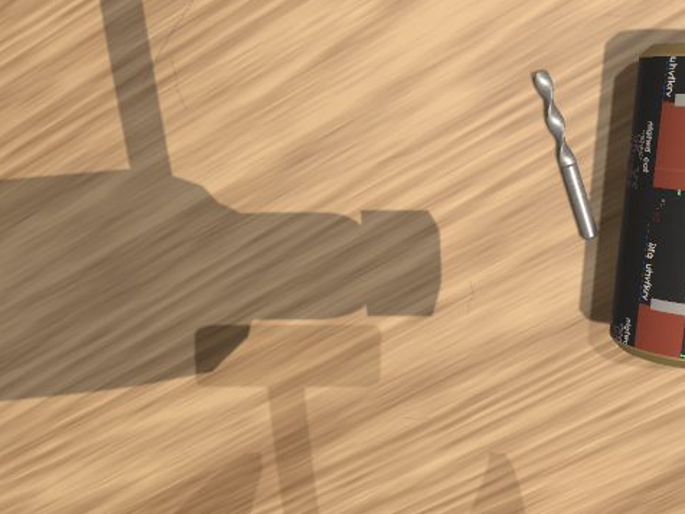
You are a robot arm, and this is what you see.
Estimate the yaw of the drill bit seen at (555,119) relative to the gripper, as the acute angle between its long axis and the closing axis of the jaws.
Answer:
around 71°
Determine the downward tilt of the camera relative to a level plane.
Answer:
around 78°
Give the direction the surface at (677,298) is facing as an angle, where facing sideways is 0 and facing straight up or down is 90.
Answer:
around 62°
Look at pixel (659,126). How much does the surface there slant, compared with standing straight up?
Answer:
around 34°
